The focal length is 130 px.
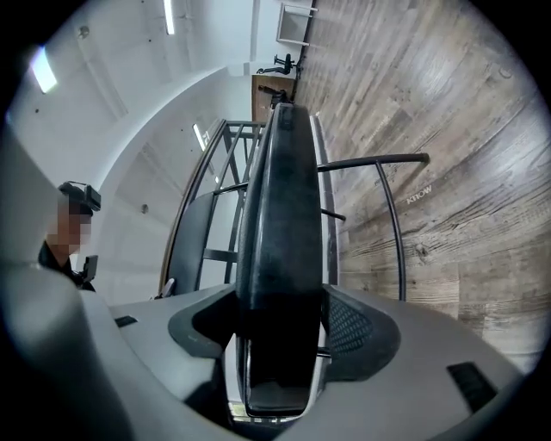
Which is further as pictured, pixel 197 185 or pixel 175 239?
pixel 197 185

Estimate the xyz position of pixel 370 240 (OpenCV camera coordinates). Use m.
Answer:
(0.359, 0.074, 0.438)

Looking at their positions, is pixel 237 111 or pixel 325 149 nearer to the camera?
pixel 325 149

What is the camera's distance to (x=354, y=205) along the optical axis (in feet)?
1.868

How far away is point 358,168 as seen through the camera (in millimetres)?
544

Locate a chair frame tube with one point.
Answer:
(389,159)

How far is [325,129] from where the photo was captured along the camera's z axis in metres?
0.974

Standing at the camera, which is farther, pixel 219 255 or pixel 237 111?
pixel 237 111

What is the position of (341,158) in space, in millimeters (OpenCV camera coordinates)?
(393, -388, 710)

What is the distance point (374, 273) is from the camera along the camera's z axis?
15.39 inches

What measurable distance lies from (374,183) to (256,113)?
17.640 feet

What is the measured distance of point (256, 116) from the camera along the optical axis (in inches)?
161.57

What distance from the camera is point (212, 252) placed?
2.282ft

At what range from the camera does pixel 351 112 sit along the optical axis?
22.41 inches

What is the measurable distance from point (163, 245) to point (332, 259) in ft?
15.727

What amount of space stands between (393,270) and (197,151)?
229.93 inches

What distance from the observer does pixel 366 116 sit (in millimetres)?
456

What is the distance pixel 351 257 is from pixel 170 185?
4730 millimetres
